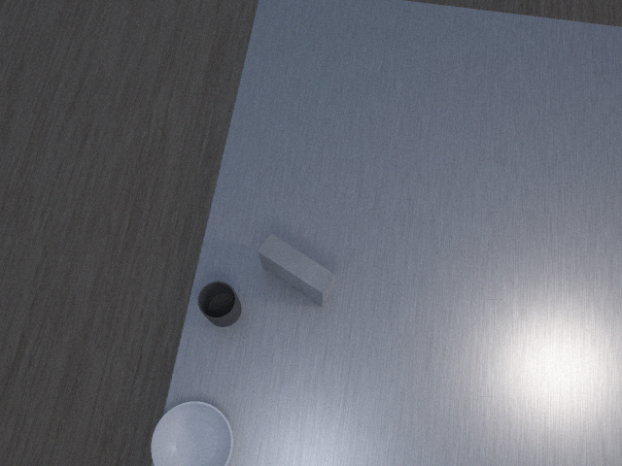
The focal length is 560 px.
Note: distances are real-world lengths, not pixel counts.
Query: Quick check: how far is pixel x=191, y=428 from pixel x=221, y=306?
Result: 0.189 metres.
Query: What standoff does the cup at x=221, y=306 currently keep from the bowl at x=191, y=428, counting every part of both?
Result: 0.117 metres.
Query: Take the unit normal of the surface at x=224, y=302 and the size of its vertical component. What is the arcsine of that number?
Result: 90°.
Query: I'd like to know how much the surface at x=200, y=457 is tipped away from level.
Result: 1°.
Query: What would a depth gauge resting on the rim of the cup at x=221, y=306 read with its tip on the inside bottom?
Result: 0.068 metres.
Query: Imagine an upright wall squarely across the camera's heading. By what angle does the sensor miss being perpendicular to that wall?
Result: 20°.
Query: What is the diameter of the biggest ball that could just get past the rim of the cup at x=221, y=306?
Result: 0.053 metres.
